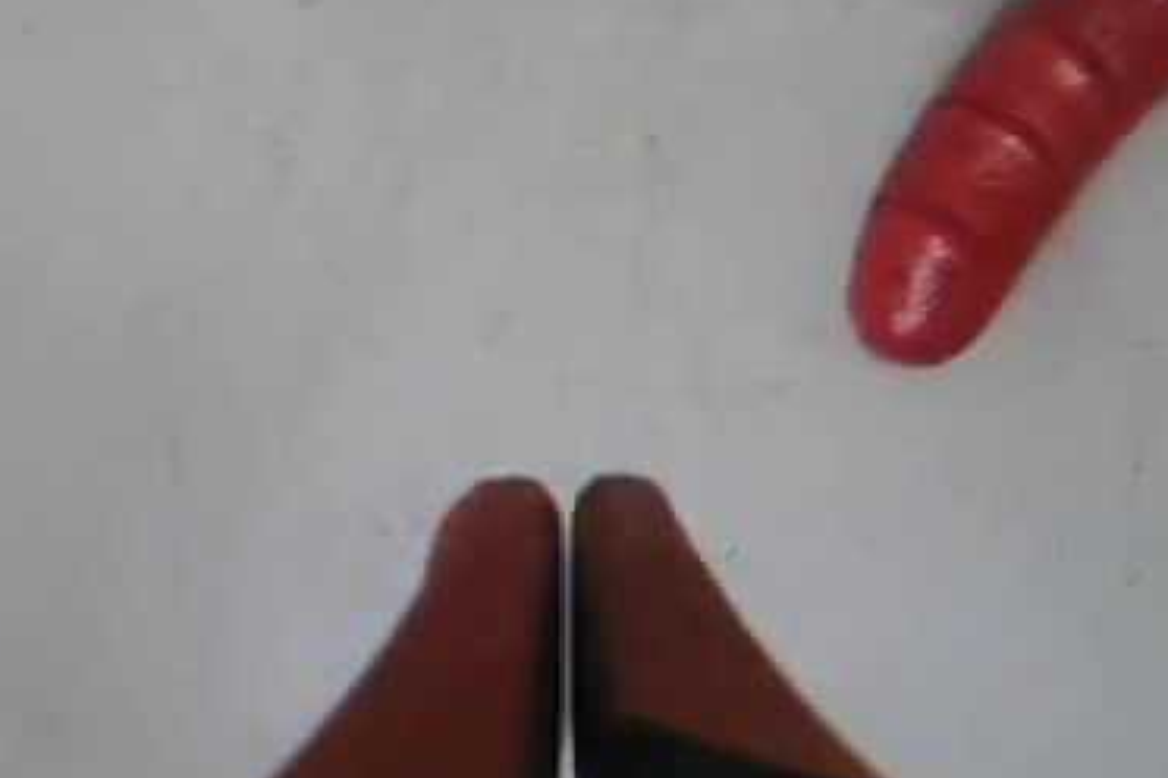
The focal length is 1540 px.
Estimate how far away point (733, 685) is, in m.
0.086
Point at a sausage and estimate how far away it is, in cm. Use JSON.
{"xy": [1091, 48], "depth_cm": 23.7}
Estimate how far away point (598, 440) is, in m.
0.301
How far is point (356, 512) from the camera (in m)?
0.320
